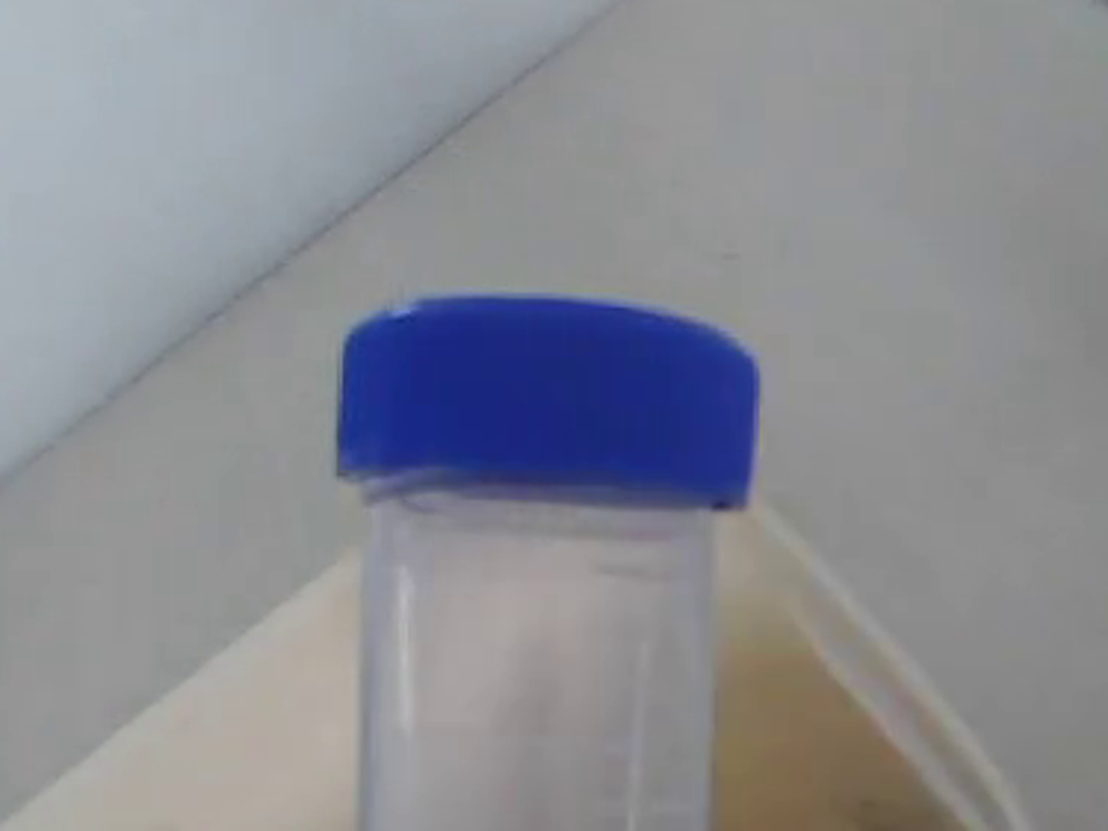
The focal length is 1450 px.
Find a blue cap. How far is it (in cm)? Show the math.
Location: (474, 391)
Endpoints: (344, 383), (754, 410)
Apparent span = sqrt((754 - 344)**2 + (410 - 383)**2) = 411 px
Real span ~ 2.8 cm
Distance = focal length * real span / apparent span = 1450 * 2.8 / 411 = 9.9 cm
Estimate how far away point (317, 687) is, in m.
0.305
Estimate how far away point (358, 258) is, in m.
0.727
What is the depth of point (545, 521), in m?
0.096
